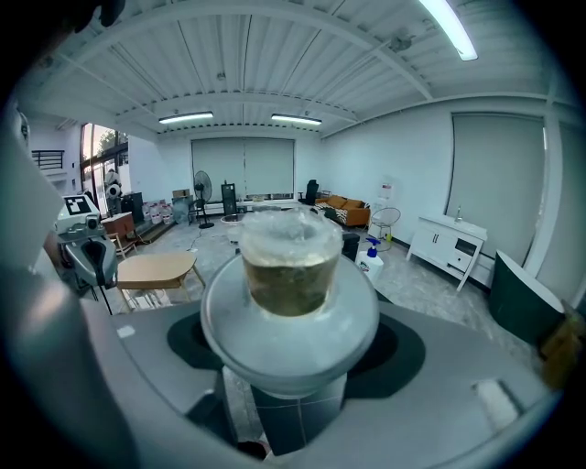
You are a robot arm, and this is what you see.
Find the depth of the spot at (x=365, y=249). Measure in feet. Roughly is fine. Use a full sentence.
The depth of the spot at (x=365, y=249) is 8 ft.
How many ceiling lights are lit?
Three lights
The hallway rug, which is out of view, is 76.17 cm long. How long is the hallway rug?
The hallway rug is 76.17 cm long.
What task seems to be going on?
A gripper seems to be handling a cup-like container on a round, pale base.
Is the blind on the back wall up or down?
The blind on the back wall is pulled down.
